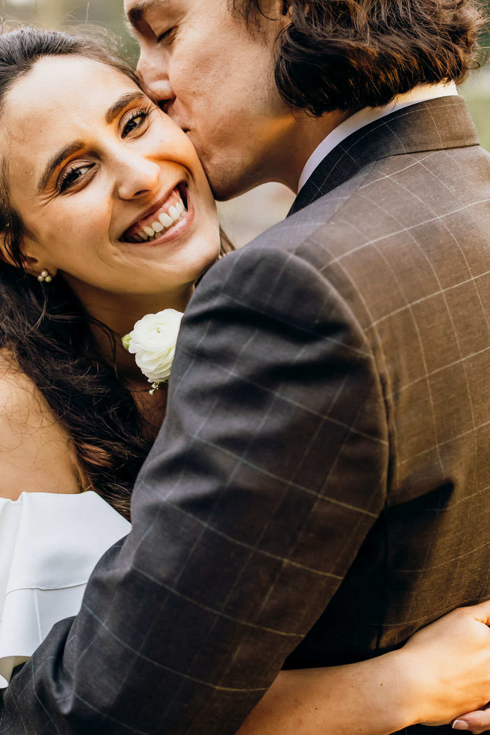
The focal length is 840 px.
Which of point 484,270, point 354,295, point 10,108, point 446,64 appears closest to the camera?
point 354,295

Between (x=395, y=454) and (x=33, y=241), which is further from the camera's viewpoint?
(x=33, y=241)

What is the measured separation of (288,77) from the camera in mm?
1237

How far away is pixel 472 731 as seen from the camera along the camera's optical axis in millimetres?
1114

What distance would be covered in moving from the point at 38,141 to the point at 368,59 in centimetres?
69

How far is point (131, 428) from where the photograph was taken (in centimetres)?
162

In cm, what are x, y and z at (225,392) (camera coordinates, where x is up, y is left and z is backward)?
(-3, 2, -88)

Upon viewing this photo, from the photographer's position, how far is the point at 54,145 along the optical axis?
5.12 ft

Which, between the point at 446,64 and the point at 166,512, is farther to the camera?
the point at 446,64

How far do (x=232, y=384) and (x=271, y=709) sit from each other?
464mm

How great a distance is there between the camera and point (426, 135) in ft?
3.72

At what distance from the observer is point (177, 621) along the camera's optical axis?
88 cm

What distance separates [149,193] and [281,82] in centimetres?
39

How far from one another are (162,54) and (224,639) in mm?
1092

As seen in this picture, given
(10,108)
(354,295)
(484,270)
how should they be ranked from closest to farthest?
(354,295), (484,270), (10,108)

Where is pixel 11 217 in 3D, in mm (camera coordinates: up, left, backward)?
(292, 456, -1667)

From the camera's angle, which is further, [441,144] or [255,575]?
[441,144]

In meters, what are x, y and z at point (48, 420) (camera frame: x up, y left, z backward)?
(-0.09, 0.35, -1.49)

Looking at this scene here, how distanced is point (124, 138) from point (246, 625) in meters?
1.03

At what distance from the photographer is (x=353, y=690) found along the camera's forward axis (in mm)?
1034

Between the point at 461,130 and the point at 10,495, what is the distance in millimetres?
906

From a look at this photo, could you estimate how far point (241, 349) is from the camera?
881mm

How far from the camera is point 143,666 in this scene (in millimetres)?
898
